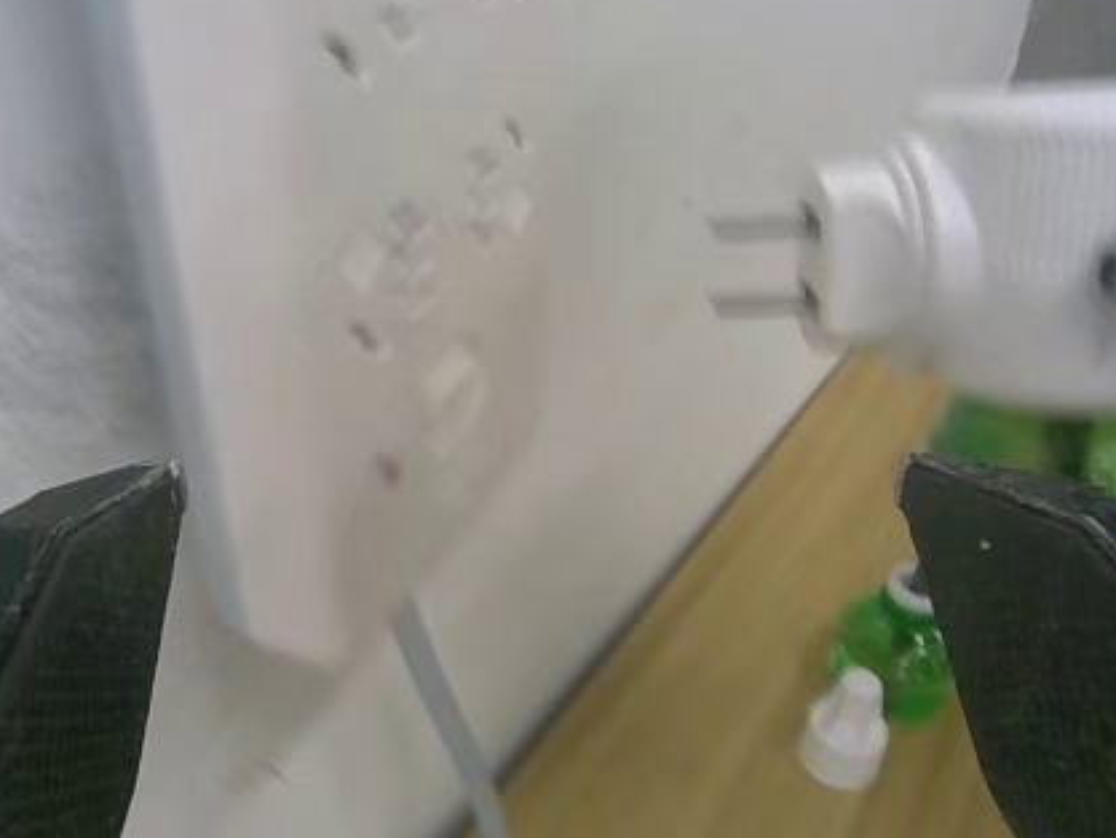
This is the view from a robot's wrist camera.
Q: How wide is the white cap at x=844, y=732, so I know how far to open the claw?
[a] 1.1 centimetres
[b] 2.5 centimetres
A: b
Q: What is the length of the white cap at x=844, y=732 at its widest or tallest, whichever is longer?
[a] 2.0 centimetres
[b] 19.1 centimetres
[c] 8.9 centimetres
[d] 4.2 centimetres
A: d
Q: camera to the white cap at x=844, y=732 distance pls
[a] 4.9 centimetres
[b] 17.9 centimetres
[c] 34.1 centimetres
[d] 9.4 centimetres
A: c
